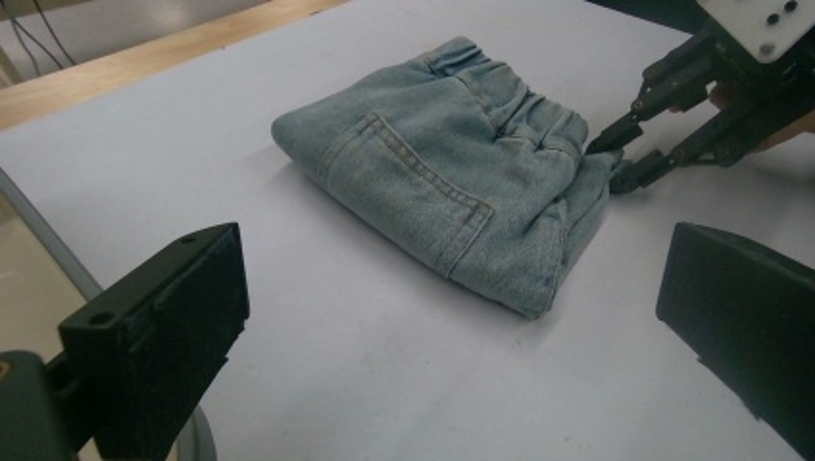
Operator: teleop here, will the denim at (439, 148) fit between the pads at 9.5 inches open?
Robot: Yep.
Operator: From the camera, how far is the denim at (439, 148)? In inches, please. Round it. Digits only.
Robot: 10
